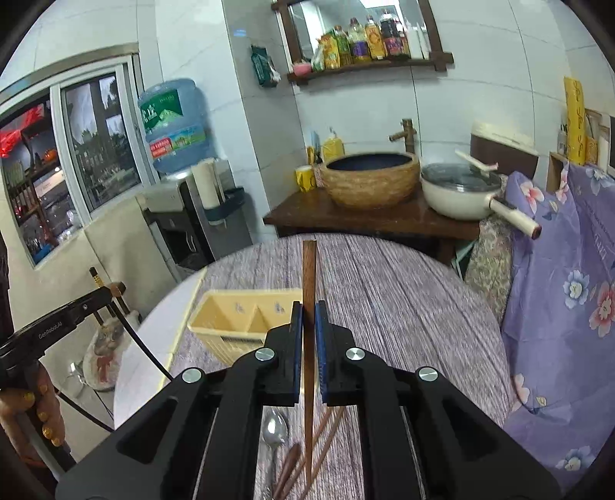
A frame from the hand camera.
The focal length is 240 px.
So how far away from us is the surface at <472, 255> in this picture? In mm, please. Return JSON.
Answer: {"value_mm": 618}
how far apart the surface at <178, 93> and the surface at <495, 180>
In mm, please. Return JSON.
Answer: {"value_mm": 1148}
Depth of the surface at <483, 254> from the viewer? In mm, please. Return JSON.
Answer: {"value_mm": 593}
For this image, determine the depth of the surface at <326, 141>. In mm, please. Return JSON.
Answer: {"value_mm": 1056}
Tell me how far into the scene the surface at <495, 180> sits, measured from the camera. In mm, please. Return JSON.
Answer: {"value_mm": 537}
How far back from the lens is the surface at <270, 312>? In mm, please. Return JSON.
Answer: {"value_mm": 308}
